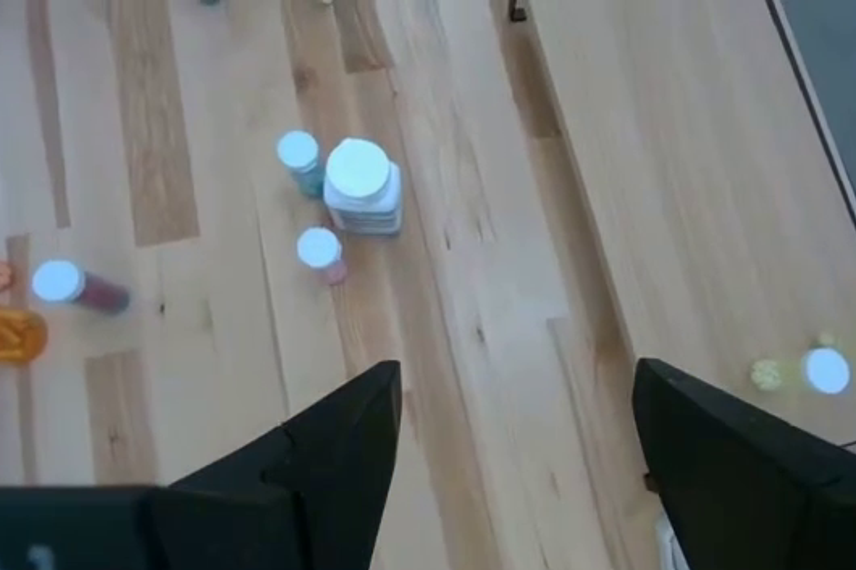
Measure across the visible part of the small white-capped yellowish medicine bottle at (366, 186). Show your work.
True span ≈ 5.0 cm
Endpoints: (325, 184), (400, 188)
Span in the image = sqrt((400 - 325)^2 + (188 - 184)^2) = 75 px
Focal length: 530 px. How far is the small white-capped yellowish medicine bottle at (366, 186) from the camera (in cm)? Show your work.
Depth = focal length * true span / span in the image = 530 * 5.0 / 75 = 35.3 cm
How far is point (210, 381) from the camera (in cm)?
37.3
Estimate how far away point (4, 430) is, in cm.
35.4
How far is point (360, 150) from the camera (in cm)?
32.9
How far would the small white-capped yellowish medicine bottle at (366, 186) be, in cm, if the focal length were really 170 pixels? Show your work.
Depth = focal length * true span / span in the image = 170 * 5.0 / 75 = 11.3 cm
